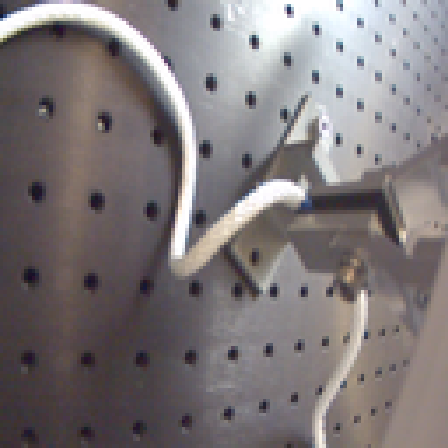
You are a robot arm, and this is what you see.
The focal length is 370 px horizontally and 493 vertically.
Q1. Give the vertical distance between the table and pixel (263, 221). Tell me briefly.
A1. It's 0.0 centimetres up.

